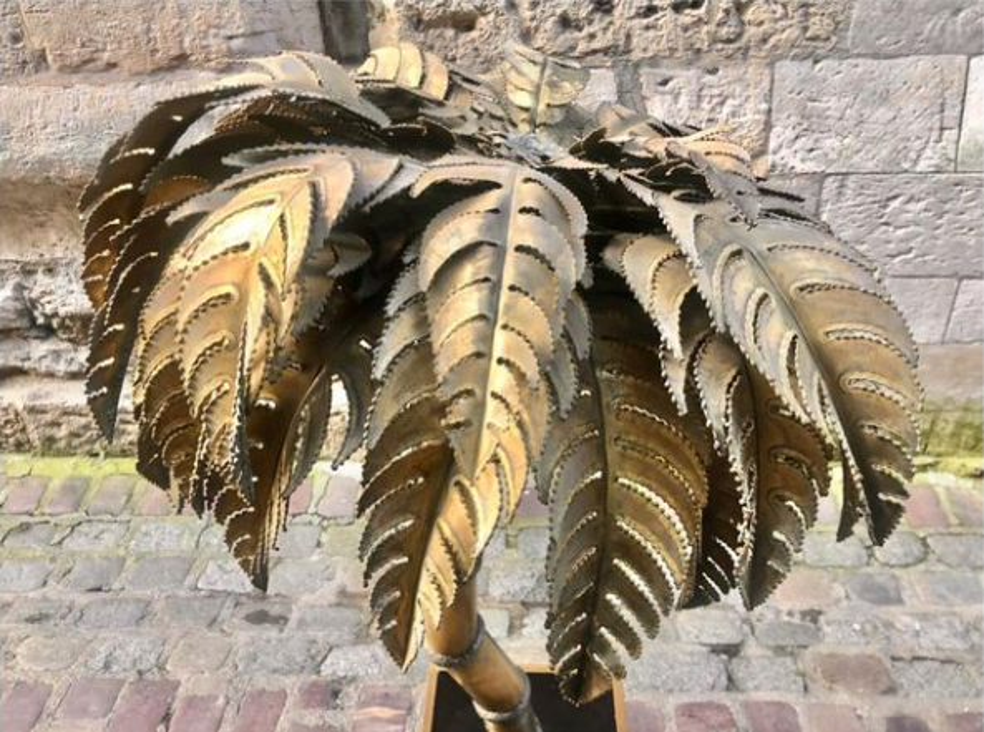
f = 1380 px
the spot at pixel 830,63–the brass colored leaf at pixel 618,503 distance: 191 centimeters
closer one (the reddish stone block at pixel 852,673, the sculpture base): the sculpture base
camera range to the brass colored leaf at pixel 618,503: 151 centimeters
the large stone block at pixel 867,115 → the spot at pixel 22,62 length: 195 centimeters
the metal stem depth value: 198 centimeters
distant one of the large stone block at pixel 867,115, the spot at pixel 52,329: the spot at pixel 52,329
